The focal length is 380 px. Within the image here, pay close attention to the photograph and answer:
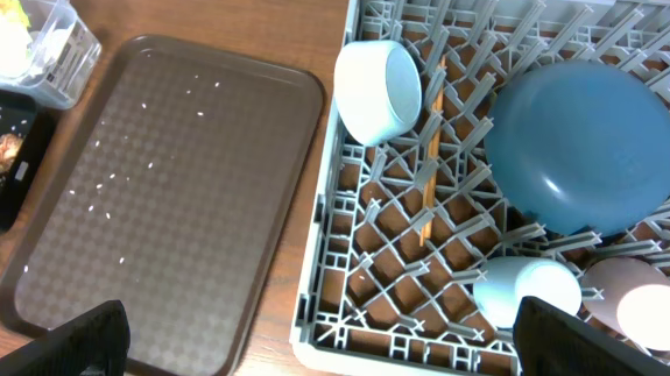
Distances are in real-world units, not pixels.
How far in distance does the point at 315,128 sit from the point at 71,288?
0.350 meters

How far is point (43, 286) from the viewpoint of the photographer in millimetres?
432

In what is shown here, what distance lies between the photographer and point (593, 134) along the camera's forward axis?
38.0cm

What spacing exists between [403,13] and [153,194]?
417mm

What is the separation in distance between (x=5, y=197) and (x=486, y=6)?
64.6 cm

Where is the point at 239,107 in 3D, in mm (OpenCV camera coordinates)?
(-127, -106, 498)

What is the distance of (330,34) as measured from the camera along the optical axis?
53.3 centimetres

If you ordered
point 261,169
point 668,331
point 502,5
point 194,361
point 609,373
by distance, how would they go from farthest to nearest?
point 502,5 > point 261,169 > point 194,361 > point 668,331 > point 609,373

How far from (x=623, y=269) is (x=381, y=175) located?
26.3 cm

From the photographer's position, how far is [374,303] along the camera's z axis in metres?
0.424

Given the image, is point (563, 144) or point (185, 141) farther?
point (185, 141)

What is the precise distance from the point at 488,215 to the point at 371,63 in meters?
0.218

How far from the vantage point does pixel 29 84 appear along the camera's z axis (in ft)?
1.413

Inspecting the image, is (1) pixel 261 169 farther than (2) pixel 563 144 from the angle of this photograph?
Yes

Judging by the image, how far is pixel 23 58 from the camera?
1.551 ft

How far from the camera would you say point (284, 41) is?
1.740 ft

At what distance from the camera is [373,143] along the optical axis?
41.5cm

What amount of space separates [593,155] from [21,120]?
0.685 metres

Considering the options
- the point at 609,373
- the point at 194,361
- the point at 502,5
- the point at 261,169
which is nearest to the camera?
the point at 609,373

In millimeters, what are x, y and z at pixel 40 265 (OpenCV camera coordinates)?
(-355, 94, 439)

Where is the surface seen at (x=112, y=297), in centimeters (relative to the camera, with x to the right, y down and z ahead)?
(-26.0, 12.8, 42.8)

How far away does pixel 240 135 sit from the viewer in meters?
0.487

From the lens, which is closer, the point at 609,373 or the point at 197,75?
the point at 609,373
